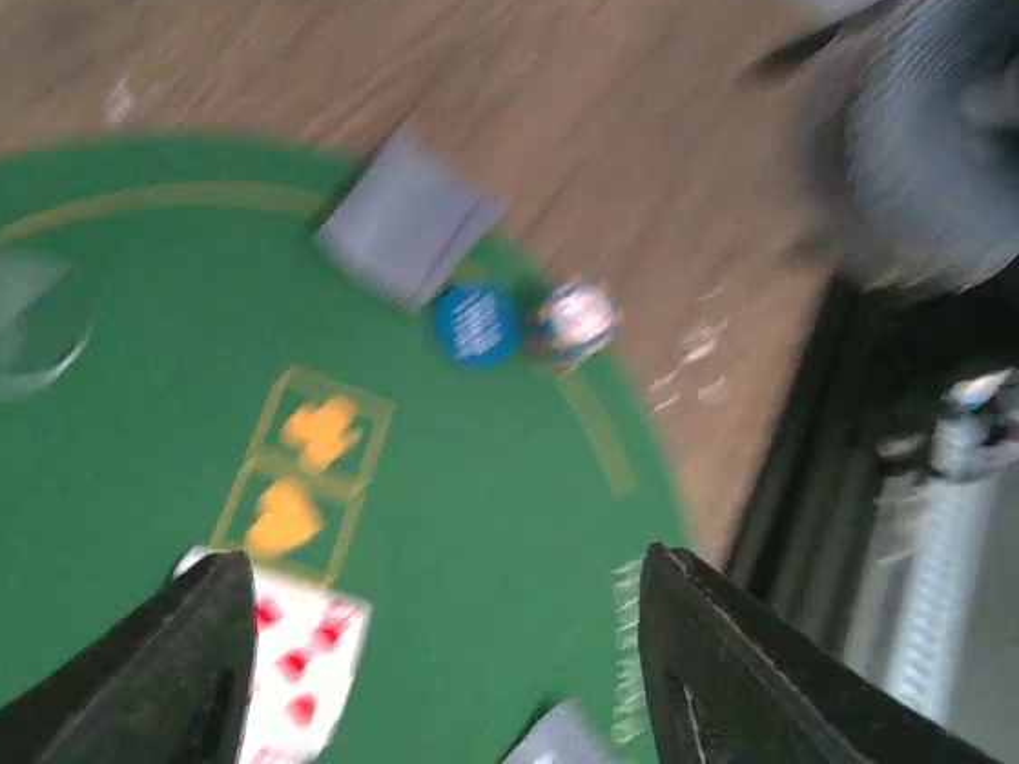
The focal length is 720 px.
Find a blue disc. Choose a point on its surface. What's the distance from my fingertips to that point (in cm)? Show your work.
Where the fingertips would meet: at (447, 592), depth ≈ 9.5 cm
Blue disc: at (478, 325), depth ≈ 39.6 cm
Forward = object depth - fingertip depth = 39.6 - 9.5 = 30.1 cm
Right of the fingertips ≈ 1.9 cm
Down from the fingertips ≈ -3.9 cm
Straight-line distance = sqrt(forward^2 + right^2 + down^2) = sqrt(30.1^2 + 1.9^2 + (-3.9)^2) = 30.4 cm
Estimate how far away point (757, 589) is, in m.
0.407
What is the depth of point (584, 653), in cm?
35.8
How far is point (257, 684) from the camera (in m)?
0.299
